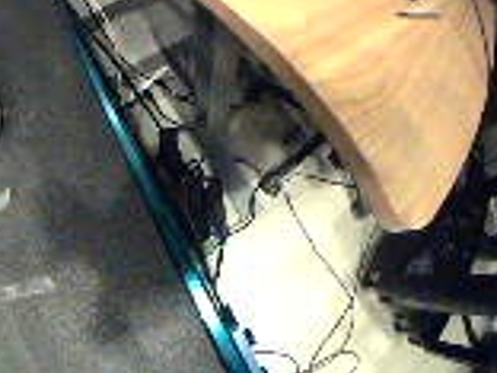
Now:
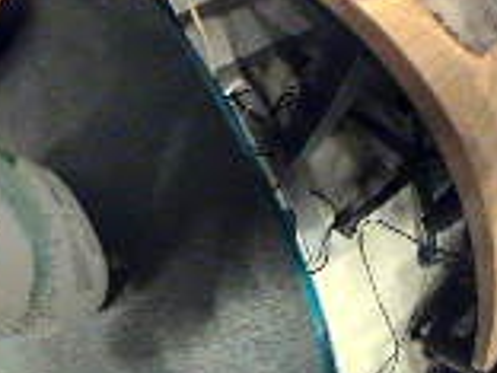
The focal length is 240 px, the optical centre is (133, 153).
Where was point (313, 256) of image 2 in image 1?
[242, 216]
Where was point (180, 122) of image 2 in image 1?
[44, 42]
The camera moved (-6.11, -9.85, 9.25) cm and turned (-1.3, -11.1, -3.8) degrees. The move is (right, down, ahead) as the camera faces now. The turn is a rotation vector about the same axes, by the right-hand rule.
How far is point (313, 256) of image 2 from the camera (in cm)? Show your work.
Same point in image 1: (242, 216)
Lens distortion: too large to triangulate
Depth ≈ 64.0 cm
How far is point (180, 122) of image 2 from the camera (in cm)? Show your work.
Same point in image 1: (44, 42)
Lens distortion: too large to triangulate
Depth ≈ 12.6 cm
